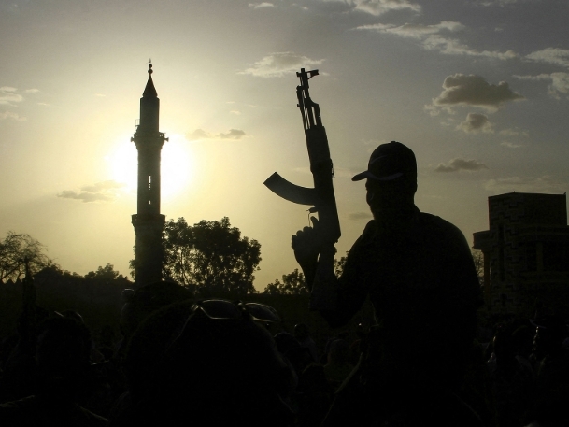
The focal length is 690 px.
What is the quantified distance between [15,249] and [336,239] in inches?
2715

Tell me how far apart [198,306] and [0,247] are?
70567mm

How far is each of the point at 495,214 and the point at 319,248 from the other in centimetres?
3939

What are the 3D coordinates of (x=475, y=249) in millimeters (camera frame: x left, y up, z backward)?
(-11869, -2211, -43200)

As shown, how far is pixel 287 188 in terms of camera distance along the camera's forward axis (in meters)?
3.52

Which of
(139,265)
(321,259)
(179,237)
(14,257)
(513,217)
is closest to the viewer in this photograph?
(321,259)

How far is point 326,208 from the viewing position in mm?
3285

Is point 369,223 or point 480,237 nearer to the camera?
point 369,223

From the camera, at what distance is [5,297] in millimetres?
53312

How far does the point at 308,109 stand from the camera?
12.1 ft

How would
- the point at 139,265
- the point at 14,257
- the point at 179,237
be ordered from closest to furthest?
the point at 139,265 < the point at 14,257 < the point at 179,237

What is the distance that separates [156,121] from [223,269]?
1173 inches

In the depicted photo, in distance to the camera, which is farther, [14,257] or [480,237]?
[14,257]

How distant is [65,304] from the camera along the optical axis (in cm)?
5348

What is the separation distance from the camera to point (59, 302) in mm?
53069

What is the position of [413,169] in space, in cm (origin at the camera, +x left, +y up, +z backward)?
(-56, 19, -299)

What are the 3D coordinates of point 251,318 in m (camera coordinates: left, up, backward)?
(0.08, -0.27, -1.77)

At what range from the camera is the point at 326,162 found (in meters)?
3.46

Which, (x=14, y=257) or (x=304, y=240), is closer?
(x=304, y=240)

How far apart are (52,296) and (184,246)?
23.7 metres

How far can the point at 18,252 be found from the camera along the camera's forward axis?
66278 mm

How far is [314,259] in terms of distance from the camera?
10.1 feet

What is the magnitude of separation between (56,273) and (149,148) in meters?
24.4
